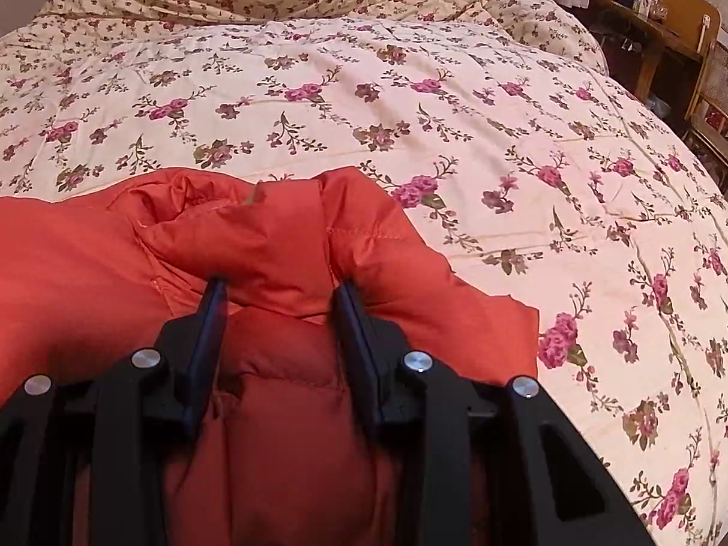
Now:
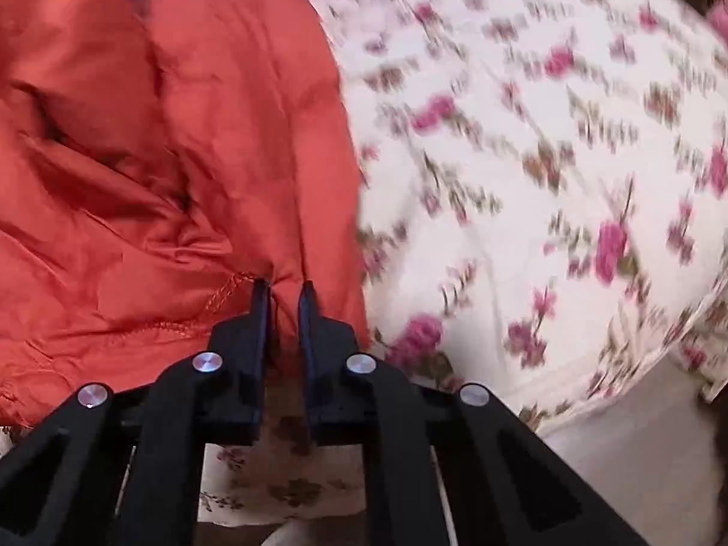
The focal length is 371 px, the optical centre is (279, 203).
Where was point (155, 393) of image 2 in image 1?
on the gripper
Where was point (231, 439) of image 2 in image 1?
on the gripper
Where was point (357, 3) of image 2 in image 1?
[583, 215]
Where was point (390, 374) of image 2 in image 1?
on the gripper
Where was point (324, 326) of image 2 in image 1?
on the gripper
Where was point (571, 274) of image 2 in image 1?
out of view
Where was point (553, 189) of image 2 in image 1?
out of view
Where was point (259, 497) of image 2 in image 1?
out of view
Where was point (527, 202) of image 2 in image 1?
out of view
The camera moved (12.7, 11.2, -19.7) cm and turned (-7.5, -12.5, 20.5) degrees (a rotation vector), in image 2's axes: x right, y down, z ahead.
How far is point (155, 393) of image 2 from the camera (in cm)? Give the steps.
Same point in image 1: it moves with the camera, so can't triangulate
Depth ≈ 6.8 cm
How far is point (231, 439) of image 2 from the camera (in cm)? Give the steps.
Same point in image 1: it moves with the camera, so can't triangulate
Depth ≈ 6.8 cm
